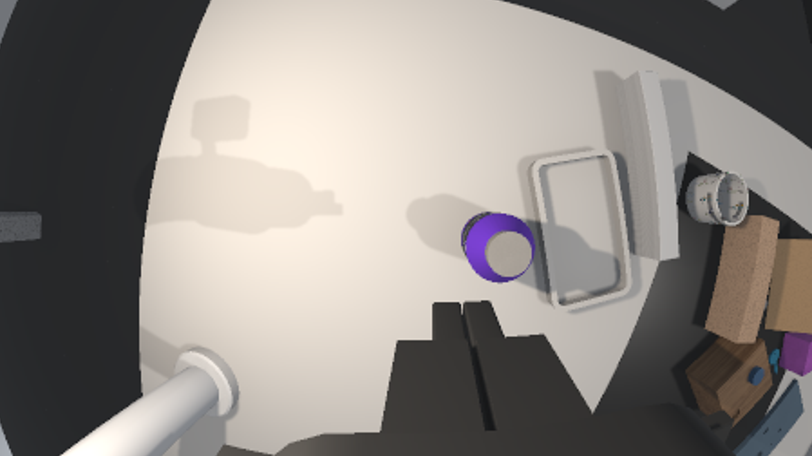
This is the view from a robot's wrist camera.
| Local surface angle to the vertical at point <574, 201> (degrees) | 90 |
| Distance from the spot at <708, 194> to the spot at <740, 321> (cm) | 14.8 |
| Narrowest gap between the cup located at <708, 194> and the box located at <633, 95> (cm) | 5.3 |
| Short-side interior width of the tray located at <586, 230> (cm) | 7.6 |
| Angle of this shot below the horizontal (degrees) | 84 |
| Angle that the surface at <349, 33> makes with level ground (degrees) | 0 |
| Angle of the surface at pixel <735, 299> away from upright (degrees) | 0 |
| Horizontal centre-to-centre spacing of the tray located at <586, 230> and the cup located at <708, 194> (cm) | 16.8 |
